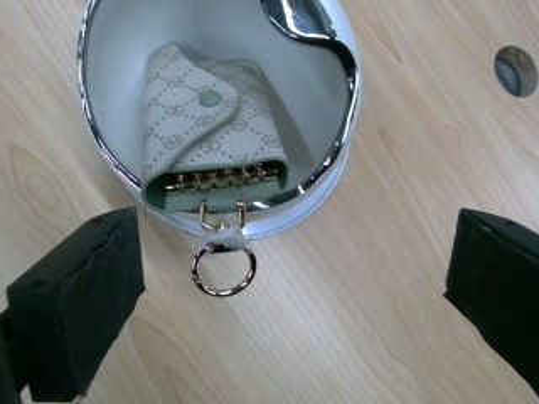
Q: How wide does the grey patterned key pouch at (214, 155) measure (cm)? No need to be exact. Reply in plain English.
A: The grey patterned key pouch at (214, 155) is roughly 6 centimeters across.
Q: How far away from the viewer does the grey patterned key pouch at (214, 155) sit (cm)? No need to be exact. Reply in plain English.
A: The z-distance from the camera to the grey patterned key pouch at (214, 155) is 15 centimeters.
